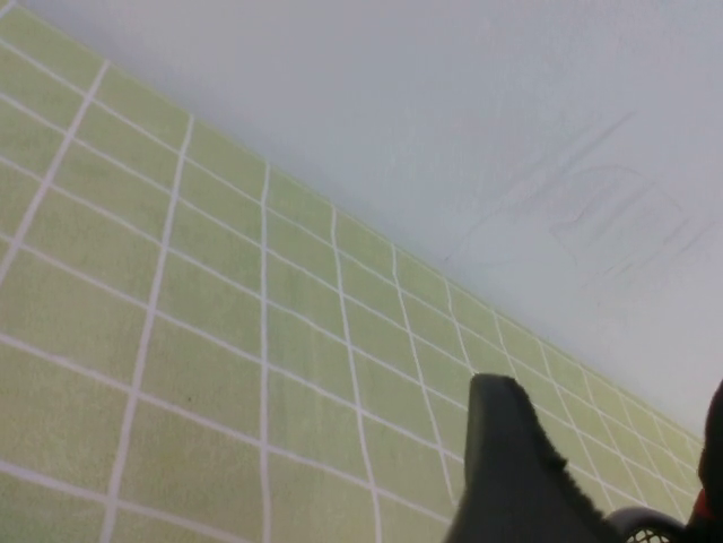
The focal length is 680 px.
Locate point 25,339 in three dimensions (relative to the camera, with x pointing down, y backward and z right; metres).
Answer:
(0.017, -0.201, -0.096)

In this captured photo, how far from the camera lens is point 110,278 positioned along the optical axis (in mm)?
244

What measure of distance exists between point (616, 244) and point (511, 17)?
18.2cm

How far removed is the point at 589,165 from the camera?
1.425 feet

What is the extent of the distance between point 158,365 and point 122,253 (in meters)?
0.053

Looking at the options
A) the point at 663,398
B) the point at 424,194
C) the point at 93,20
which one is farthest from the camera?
the point at 663,398

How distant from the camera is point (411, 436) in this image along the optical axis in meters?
0.300

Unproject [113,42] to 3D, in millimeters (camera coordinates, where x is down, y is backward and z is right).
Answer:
(-123, -356, -124)

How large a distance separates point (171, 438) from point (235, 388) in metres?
0.039

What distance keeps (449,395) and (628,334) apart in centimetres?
24.0

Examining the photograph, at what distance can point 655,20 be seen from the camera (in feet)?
1.256

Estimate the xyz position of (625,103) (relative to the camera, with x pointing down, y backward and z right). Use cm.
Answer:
(-10.6, -41.1, 16.2)

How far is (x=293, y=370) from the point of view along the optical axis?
276mm

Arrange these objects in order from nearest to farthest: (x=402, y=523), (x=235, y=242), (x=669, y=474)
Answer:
(x=669, y=474) < (x=402, y=523) < (x=235, y=242)

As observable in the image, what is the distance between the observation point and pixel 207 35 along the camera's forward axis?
0.362m

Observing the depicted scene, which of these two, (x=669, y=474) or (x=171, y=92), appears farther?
(x=171, y=92)

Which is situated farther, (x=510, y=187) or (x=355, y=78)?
(x=510, y=187)

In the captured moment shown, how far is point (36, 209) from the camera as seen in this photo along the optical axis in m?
0.244

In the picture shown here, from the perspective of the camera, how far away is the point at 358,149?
1.345ft

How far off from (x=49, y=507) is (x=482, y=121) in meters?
0.320

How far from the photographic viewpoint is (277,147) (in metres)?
0.403

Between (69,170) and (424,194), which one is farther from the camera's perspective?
(424,194)

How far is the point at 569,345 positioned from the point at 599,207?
120 mm
